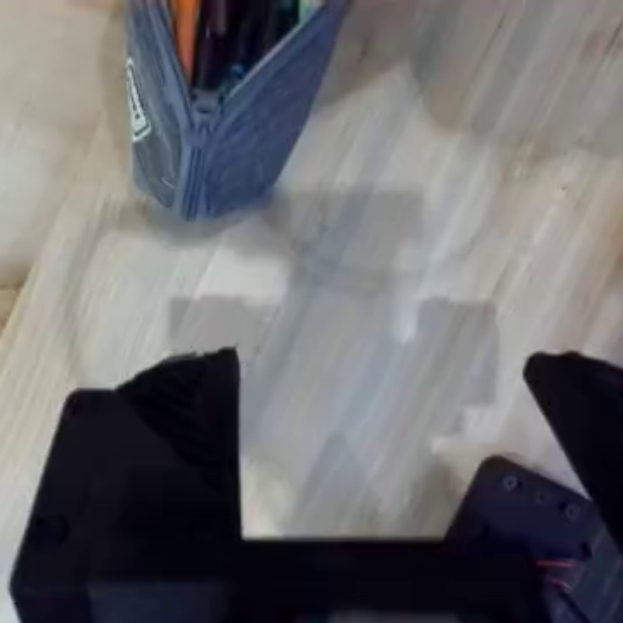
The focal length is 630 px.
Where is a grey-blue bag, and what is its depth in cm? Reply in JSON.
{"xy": [213, 141], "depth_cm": 28.0}
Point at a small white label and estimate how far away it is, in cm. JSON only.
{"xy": [139, 122], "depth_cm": 31.5}
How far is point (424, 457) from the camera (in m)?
0.37
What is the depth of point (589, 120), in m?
0.36
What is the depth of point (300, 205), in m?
0.36
